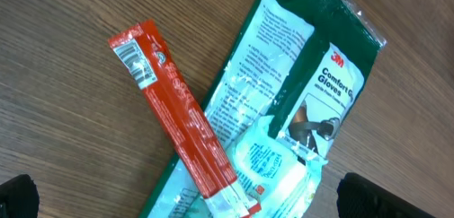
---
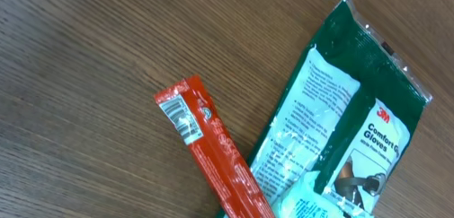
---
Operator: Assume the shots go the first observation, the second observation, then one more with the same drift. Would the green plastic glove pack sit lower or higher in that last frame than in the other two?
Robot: lower
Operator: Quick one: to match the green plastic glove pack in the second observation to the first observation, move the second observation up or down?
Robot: up
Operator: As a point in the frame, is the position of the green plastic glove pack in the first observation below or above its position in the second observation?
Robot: above
